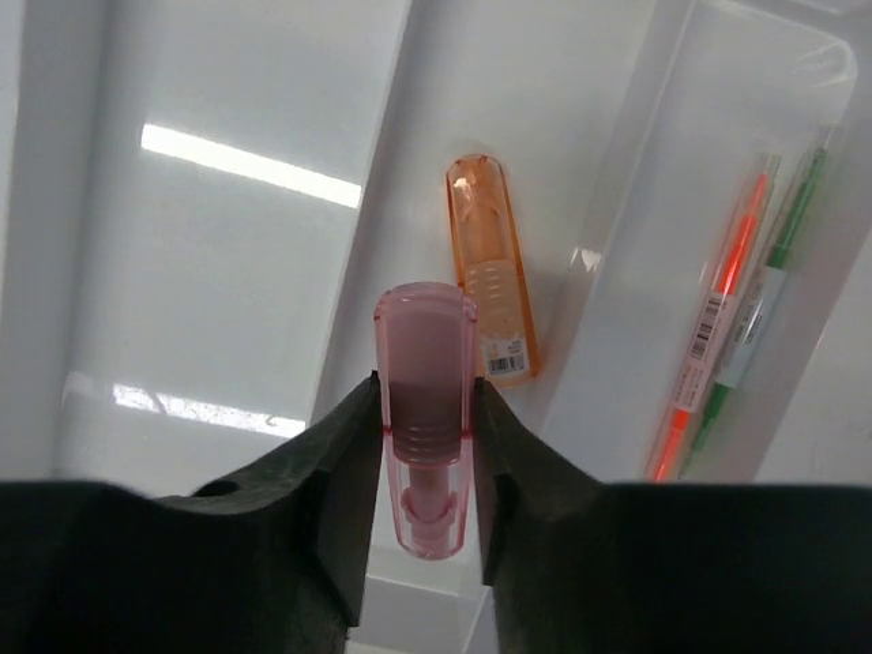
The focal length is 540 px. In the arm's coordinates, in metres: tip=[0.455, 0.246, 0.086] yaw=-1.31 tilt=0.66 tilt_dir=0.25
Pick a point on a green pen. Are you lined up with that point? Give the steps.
Green pen: pixel (767, 285)
Going straight down, the gripper lands at: (426, 391)
Error right in the image ≈ 0.128 m
Error up in the image ≈ 0.022 m
Image right, in the arm's axes = (cos(yaw), sin(yaw)) = (cos(-1.31), sin(-1.31)) = (0.258, -0.966)
Image up, in the arm's axes = (-sin(yaw), cos(yaw)) = (0.966, 0.258)
Move = error right · image right + error up · image up = 0.128 · (0.258, -0.966) + 0.022 · (0.966, 0.258) = (0.054, -0.118) m
New position = tip + move = (0.455, 0.246) + (0.054, -0.118) = (0.509, 0.128) m
Distance to move = √(0.054² + (-0.118)²) = 0.130 m
Lined up (within 0.02 m)? 0.130 ≥ 0.02, so no
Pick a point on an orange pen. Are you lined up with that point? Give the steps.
Orange pen: pixel (722, 303)
Going straight down, the gripper lands at: (426, 391)
Error right in the image ≈ 0.113 m
Error up in the image ≈ 0.014 m
Image right, in the arm's axes = (cos(yaw), sin(yaw)) = (cos(-1.31), sin(-1.31)) = (0.258, -0.966)
Image up, in the arm's axes = (-sin(yaw), cos(yaw)) = (0.966, 0.258)
Move = error right · image right + error up · image up = 0.113 · (0.258, -0.966) + 0.014 · (0.966, 0.258) = (0.043, -0.106) m
New position = tip + move = (0.455, 0.246) + (0.043, -0.106) = (0.498, 0.140) m
Distance to move = √(0.043² + (-0.106)²) = 0.114 m
Lined up (within 0.02 m)? 0.114 ≥ 0.02, so no
